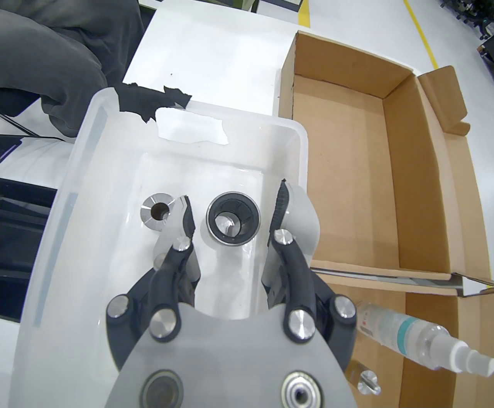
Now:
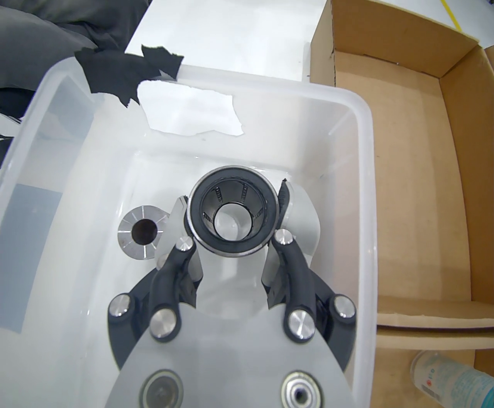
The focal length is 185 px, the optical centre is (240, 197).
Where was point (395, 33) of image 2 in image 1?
[345, 65]
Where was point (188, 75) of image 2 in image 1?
[193, 106]
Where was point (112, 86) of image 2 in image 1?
[138, 109]
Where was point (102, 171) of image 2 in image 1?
[116, 168]
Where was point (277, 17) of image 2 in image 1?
[255, 45]
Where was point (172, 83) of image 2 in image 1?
[182, 110]
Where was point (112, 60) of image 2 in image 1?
[141, 93]
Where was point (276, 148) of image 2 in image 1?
[252, 154]
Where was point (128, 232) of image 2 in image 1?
[147, 211]
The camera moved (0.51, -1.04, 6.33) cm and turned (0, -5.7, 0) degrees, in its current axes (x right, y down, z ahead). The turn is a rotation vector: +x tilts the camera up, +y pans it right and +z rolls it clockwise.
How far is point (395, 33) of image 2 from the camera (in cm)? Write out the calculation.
Same point in image 1: (345, 65)
Lens distortion: too large to triangulate
Estimated depth ≈ 20.6 cm
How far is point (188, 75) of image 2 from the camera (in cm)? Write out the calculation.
Same point in image 1: (193, 106)
Lens distortion: small
Corrected for the turn = (193, 106) rotated by (0, 5.7, 0) degrees = (212, 108)
Parallax in y = 108 - 75 = 33 px
Pixels from centre = 108 - 197 = -89 px
Depth = (focal length * move down - pixels from centre * move ahead) / parallax = (185 * (-1.04) - (-89) * 6.33) / 33 = (-192.4 - (-563.37)) / 33 = 370.97 / 33 = 11.2 cm
